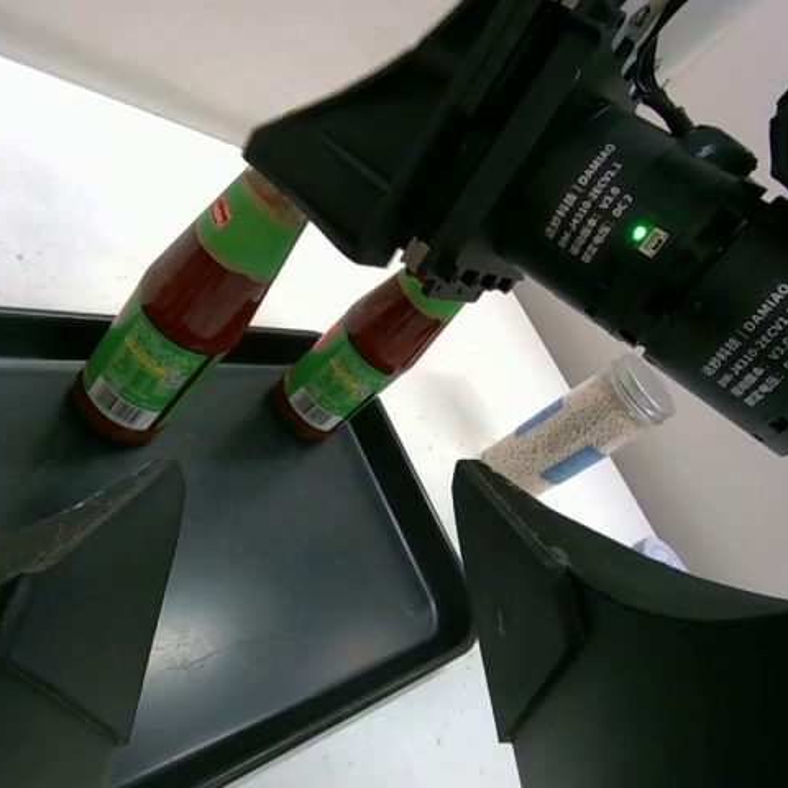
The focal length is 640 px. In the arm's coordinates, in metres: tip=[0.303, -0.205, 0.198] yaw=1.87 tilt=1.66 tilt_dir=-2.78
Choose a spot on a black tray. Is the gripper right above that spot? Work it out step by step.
Black tray: at (317, 586)
Going straight down, the gripper lands at: (47, 708)
Gap right in the image ≈ 0.127 m
Gap up in the image ≈ 0.095 m
Image right, in the arm's axes = (cos(yaw), sin(yaw)) = (cos(1.87), sin(1.87)) = (-0.295, 0.956)
Image up, in the arm's axes = (-sin(yaw), cos(yaw)) = (-0.956, -0.295)
Move = gap right · image right + gap up · image up = 0.127 · (-0.295, 0.956) + 0.095 · (-0.956, -0.295) = (-0.128, 0.093) m
Goal = tip + move = (0.303, -0.205) + (-0.128, 0.093) = (0.175, -0.112) m
Length of the move = √((-0.128)² + 0.093²) = 0.158 m
Lined up (within 0.02 m)? 0.158 ≥ 0.02, so no
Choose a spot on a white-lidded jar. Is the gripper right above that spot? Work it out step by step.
White-lidded jar: at (623, 401)
Going straight down, the gripper lands at: (47, 708)
Gap right in the image ≈ 0.299 m
Gap up in the image ≈ 0.241 m
Image right, in the arm's axes = (cos(yaw), sin(yaw)) = (cos(1.87), sin(1.87)) = (-0.295, 0.956)
Image up, in the arm's axes = (-sin(yaw), cos(yaw)) = (-0.956, -0.295)
Move = gap right · image right + gap up · image up = 0.299 · (-0.295, 0.956) + 0.241 · (-0.956, -0.295) = (-0.319, 0.215) m
Goal = tip + move = (0.303, -0.205) + (-0.319, 0.215) = (-0.016, 0.010) m
Length of the move = √((-0.319)² + 0.215²) = 0.385 m
Lined up (within 0.02 m)? 0.385 ≥ 0.02, so no
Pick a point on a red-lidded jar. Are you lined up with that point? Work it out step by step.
Red-lidded jar: at (192, 304)
Going straight down, the gripper lands at: (47, 708)
Gap right in the image ≈ -0.019 m (as if seen from straight overhead; perspective puts the point's pixel right of the landing spot)
Gap up in the image ≈ 0.129 m
Image right, in the arm's axes = (cos(yaw), sin(yaw)) = (cos(1.87), sin(1.87)) = (-0.295, 0.956)
Image up, in the arm's axes = (-sin(yaw), cos(yaw)) = (-0.956, -0.295)
Move = gap right · image right + gap up · image up = -0.019 · (-0.295, 0.956) + 0.129 · (-0.956, -0.295) = (-0.118, -0.056) m
Goal = tip + move = (0.303, -0.205) + (-0.118, -0.056) = (0.185, -0.261) m
Length of the move = √((-0.118)² + (-0.056)²) = 0.131 m
Lined up (within 0.02 m)? 0.131 ≥ 0.02, so no
